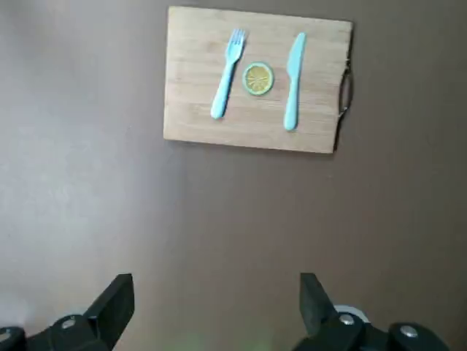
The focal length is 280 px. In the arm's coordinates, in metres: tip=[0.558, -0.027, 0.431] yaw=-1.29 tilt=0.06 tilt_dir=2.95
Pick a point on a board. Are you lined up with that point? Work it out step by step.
Board: at (193, 80)
Where the gripper would land: (236, 169)
Error right in the picture ≈ -0.078 m
Error up in the picture ≈ 0.168 m
Picture right, in the arm's axes = (cos(yaw), sin(yaw)) = (cos(-1.29), sin(-1.29)) = (0.277, -0.961)
Picture up, in the arm's axes = (-sin(yaw), cos(yaw)) = (0.961, 0.277)
Move = error right × picture right + error up × picture up = -0.078 × (0.277, -0.961) + 0.168 × (0.961, 0.277) = (0.140, 0.121) m
Goal = tip + move = (0.558, -0.027) + (0.140, 0.121) = (0.698, 0.094) m
Length of the move = √(0.140² + 0.121²) = 0.185 m
Lined up (within 0.02 m)? 0.185 ≥ 0.02, so no
